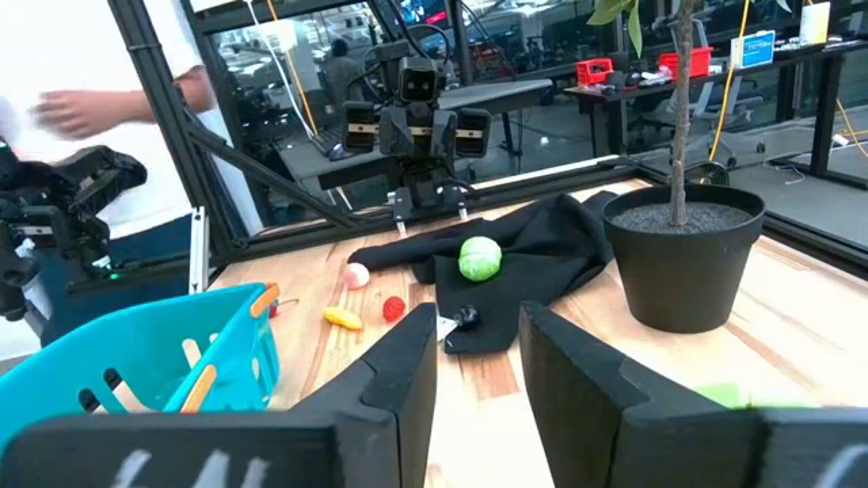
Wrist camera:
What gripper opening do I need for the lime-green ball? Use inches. 1.8
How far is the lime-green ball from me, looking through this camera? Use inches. 19.8
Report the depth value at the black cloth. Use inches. 21.1
